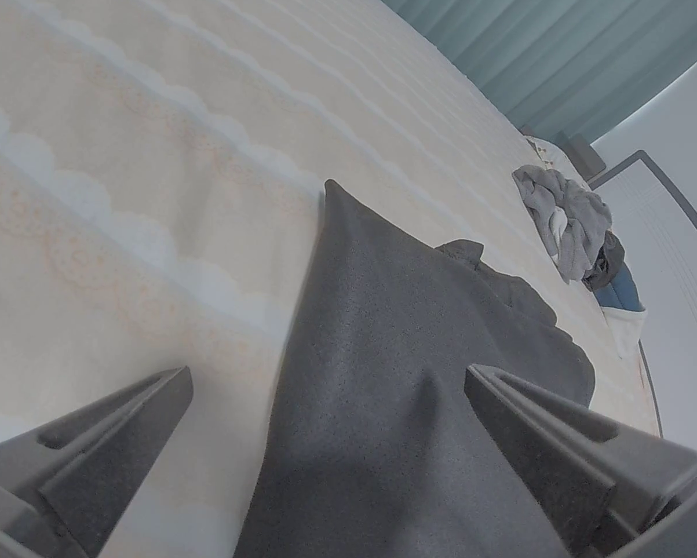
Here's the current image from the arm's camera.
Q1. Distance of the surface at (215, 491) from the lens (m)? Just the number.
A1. 0.077

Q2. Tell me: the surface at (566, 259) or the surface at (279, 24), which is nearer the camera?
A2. surface at (279, 24)

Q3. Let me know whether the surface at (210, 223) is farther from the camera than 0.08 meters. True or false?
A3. True.

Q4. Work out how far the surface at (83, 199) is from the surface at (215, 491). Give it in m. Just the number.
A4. 0.106

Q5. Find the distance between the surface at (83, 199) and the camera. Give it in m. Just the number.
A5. 0.080

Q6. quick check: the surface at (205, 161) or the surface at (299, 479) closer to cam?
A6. surface at (299, 479)

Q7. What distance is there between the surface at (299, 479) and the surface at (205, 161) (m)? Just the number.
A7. 0.129

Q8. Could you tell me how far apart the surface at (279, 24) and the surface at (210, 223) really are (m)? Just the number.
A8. 0.249

